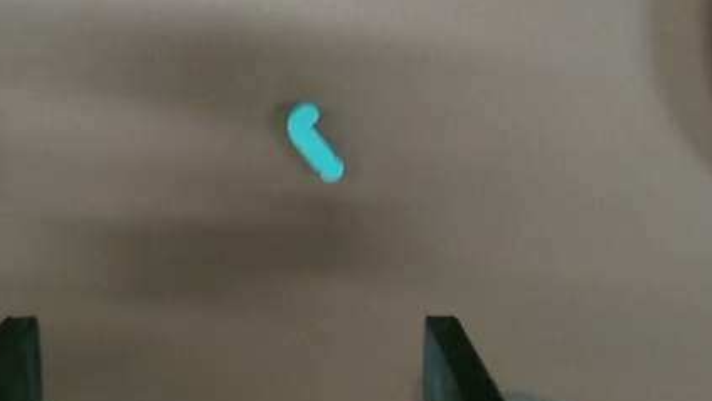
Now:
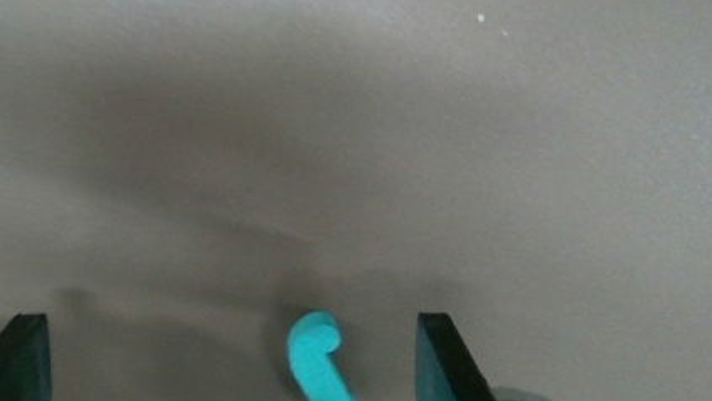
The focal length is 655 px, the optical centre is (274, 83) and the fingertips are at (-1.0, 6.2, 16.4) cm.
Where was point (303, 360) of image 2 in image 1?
[298, 132]
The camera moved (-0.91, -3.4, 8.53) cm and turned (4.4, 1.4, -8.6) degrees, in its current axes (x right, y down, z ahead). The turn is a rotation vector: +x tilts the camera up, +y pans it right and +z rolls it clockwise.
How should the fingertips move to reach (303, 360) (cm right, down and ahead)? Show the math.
Match in image 1: (298, 132)
Lens distortion: small
Without the rotation = (298, 132) rotated by (-4.4, -1.4, 8.6) degrees = (271, 185)
Parallax in y = 185 - 360 = -175 px
Pixels from centre = 185 - 83 = 102 px
Depth = (focal length * move down - pixels from centre * move ahead) / parallax = (655 * (-3.4) - 102 * 8.53) / (-175) = (-2227 - 870.06) / (-175) = -3097.06 / (-175) = 17.7 cm
Right of the camera = (x - centre x) * depth / focal length = (303 - 274) * 17.7 / 655 = 0.8 cm
Down from the camera = (y - centre y) * depth / focal length = (360 - 83) * 17.7 / 655 = 7.5 cm
Offset = (right, down, depth) - fingertips = (0.8, 7.5, 17.7) - (-1.0, 6.2, 16.4) = (1.8, 1.3, 1.3) cm
Would the fingertips close on that exact spot? maybe
